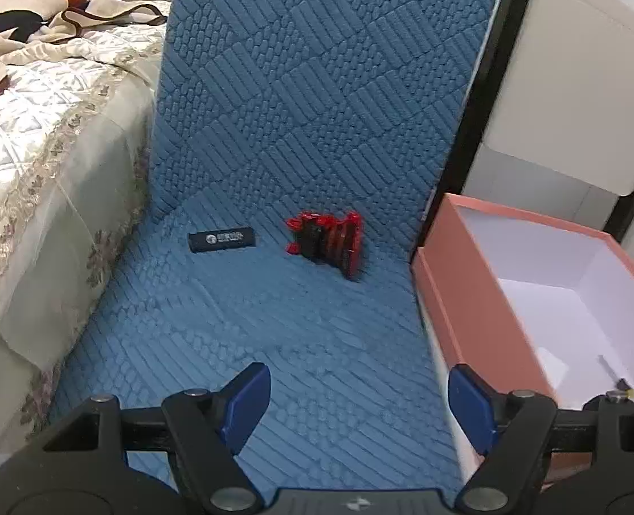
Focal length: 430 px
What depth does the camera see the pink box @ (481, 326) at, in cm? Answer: 37.8
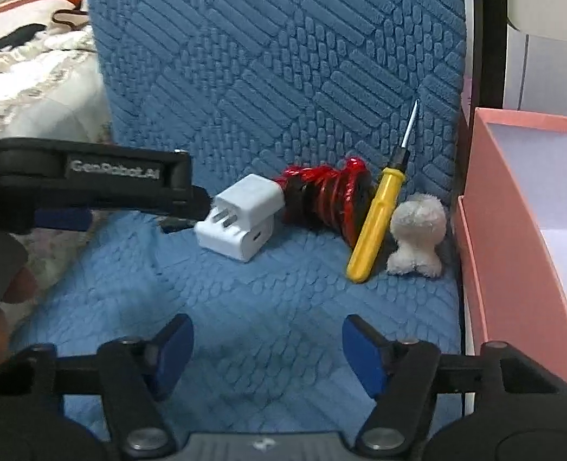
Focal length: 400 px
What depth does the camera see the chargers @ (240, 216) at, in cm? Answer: 34.6
